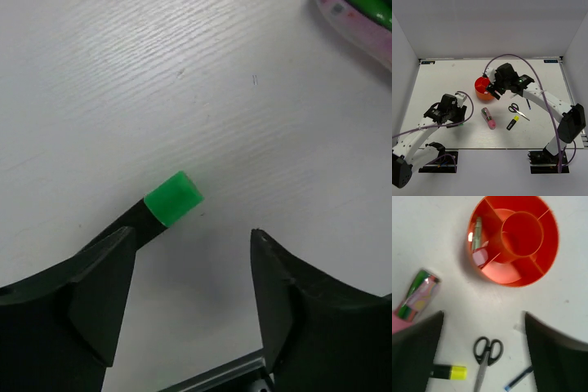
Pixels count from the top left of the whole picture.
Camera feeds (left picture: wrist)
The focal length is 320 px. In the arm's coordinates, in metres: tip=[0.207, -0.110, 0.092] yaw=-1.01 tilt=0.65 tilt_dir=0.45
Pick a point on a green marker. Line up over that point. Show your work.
Green marker: at (172, 199)
Spot straight below the gripper: (187, 199)
Gap right in the picture ≈ -0.010 m
Gap up in the picture ≈ 0.001 m
Picture right, in the arm's axes = (cos(yaw), sin(yaw)) = (cos(-1.01), sin(-1.01)) = (0.532, -0.847)
Picture up, in the arm's axes = (-sin(yaw), cos(yaw)) = (0.847, 0.532)
Move = gap right × picture right + gap up × picture up = -0.010 × (0.532, -0.847) + 0.001 × (0.847, 0.532) = (-0.004, 0.009) m
Target = tip + move = (0.207, -0.110) + (-0.004, 0.009) = (0.203, -0.101) m
Length of the move = √((-0.004)² + 0.009²) = 0.010 m
Lined up before moving (within 0.02 m)? 0.010 < 0.02, so yes
